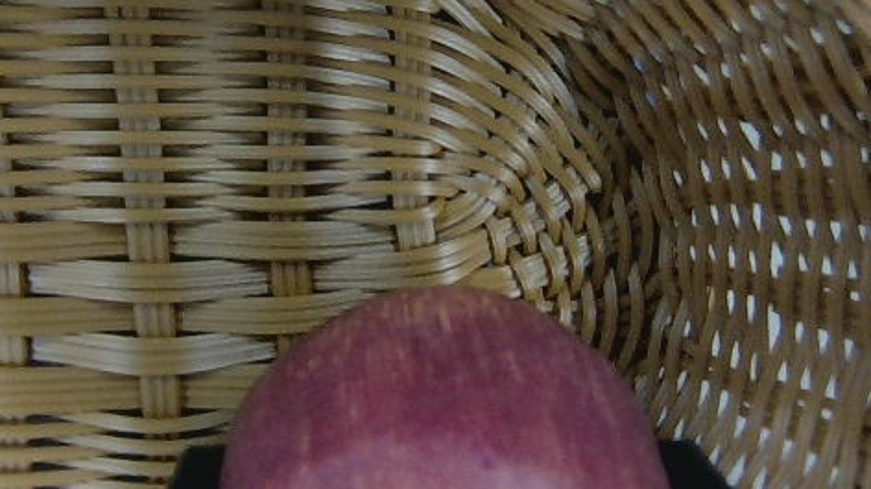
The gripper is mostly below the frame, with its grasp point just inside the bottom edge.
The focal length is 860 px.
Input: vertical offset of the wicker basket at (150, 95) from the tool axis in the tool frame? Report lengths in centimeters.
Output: up by 7
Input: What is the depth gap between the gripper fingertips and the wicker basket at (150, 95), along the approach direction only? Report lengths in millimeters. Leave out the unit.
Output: 30
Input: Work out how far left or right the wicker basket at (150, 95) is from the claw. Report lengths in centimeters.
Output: left by 6
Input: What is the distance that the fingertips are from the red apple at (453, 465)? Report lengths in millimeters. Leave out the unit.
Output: 46
